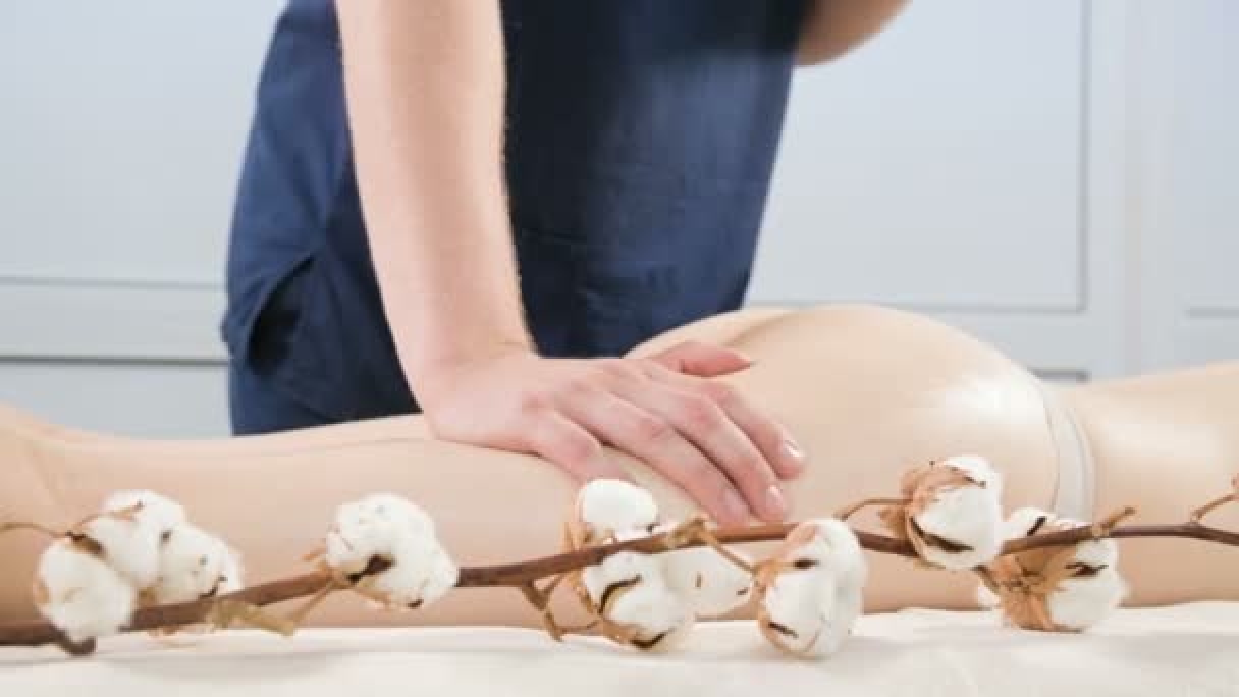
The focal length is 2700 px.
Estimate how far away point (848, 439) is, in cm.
112.2
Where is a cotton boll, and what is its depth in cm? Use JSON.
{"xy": [812, 590], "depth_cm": 90.4}
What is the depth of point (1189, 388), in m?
1.272
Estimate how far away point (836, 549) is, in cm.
90.1
